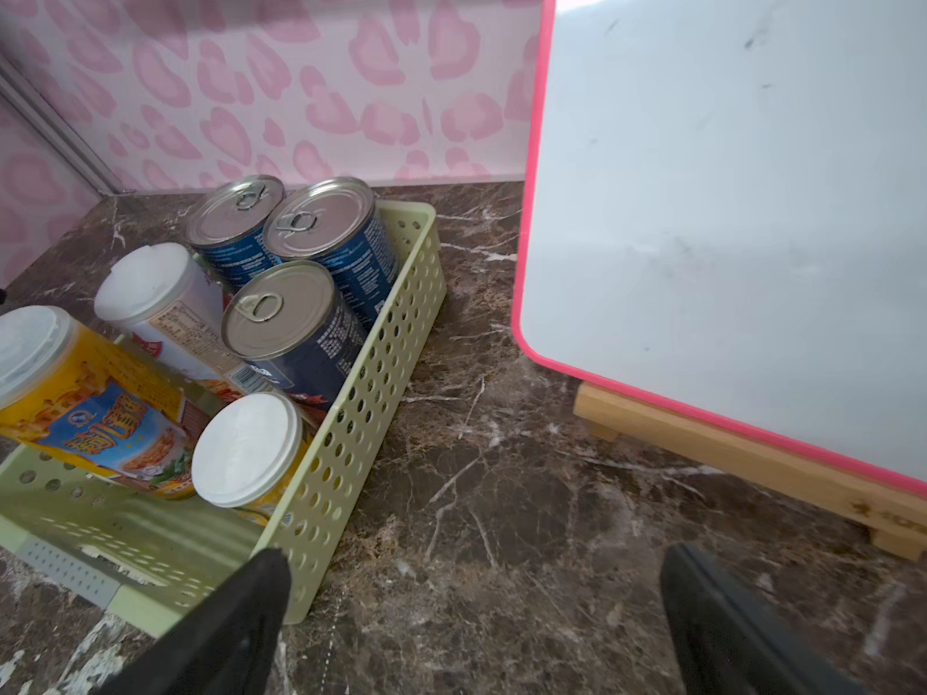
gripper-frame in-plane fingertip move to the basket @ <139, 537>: 10 in to the left, 6 in down
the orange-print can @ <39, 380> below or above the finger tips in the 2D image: above
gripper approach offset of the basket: 6 in
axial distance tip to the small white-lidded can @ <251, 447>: 5 in
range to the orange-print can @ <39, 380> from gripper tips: 10 in
